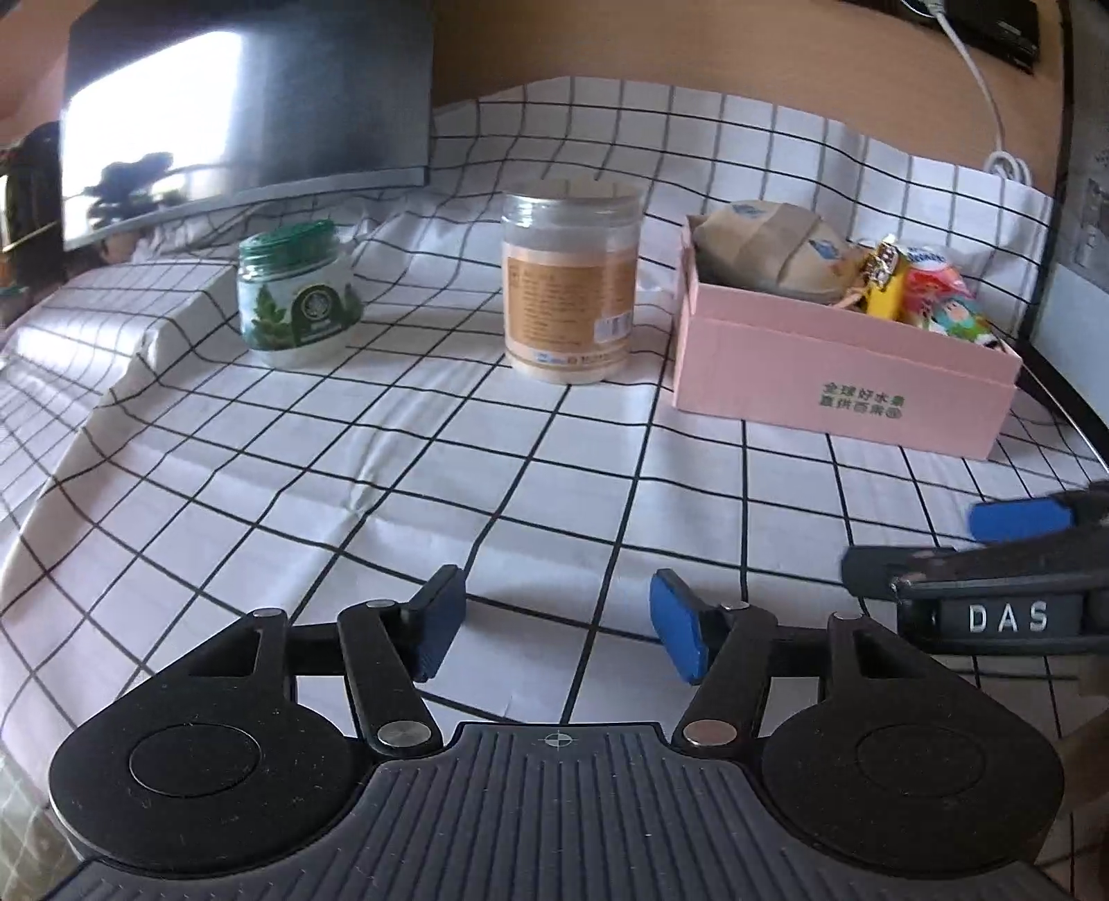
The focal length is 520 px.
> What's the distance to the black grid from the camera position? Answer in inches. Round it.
9
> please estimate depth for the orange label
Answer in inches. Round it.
10
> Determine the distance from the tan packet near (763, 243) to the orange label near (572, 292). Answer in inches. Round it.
4
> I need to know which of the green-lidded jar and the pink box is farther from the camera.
green-lidded jar
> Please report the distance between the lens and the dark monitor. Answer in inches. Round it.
14
